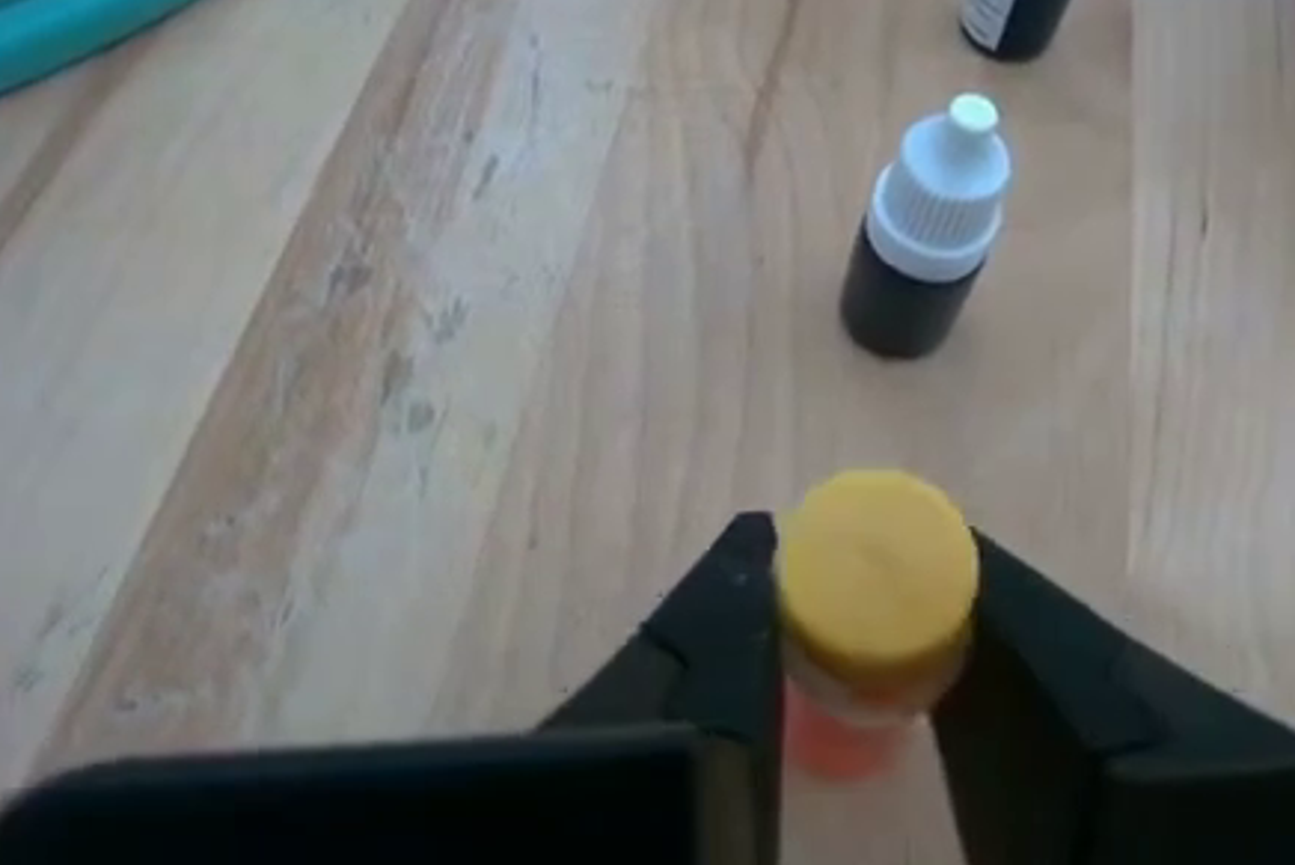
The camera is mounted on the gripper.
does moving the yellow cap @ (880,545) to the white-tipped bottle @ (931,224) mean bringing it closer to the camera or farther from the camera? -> farther
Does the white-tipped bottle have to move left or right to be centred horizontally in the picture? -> left
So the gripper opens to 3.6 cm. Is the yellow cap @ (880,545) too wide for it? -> No.
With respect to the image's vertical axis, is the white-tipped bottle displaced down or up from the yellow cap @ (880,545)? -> up
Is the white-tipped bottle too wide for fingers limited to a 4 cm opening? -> No.
